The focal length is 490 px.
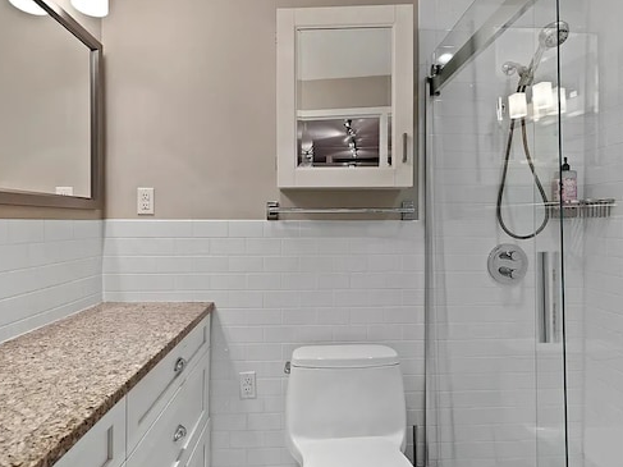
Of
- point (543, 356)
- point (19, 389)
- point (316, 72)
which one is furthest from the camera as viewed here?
point (316, 72)

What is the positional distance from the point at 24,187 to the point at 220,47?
3.36 feet

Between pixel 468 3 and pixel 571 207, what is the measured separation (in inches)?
52.6

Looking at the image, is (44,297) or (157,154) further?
(157,154)

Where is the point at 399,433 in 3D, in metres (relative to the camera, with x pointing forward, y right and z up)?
(1.92, 0.35, -0.78)

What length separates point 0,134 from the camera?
139 centimetres

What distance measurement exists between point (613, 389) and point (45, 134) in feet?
6.03

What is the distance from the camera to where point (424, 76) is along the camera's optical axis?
7.13ft

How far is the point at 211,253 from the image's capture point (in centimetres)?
213

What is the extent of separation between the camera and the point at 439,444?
2124 mm

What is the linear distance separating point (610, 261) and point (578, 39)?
22.5 inches

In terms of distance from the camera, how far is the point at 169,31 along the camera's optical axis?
2.11 m

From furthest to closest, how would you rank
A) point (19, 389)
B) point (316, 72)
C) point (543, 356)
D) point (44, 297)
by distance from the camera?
point (316, 72) → point (44, 297) → point (543, 356) → point (19, 389)

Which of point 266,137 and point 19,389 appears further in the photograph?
point 266,137

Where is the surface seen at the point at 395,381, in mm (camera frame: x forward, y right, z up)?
(1962, 338, -592)

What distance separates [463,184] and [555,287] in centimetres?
62

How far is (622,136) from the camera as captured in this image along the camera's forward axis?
1187mm

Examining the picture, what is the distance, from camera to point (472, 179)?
1.74 m

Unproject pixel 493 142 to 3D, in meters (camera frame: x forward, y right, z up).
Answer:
(1.58, 0.59, 0.30)

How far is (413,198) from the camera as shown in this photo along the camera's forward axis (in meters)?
2.17

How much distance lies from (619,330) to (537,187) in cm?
41

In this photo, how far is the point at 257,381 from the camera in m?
2.14

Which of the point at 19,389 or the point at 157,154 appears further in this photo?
the point at 157,154
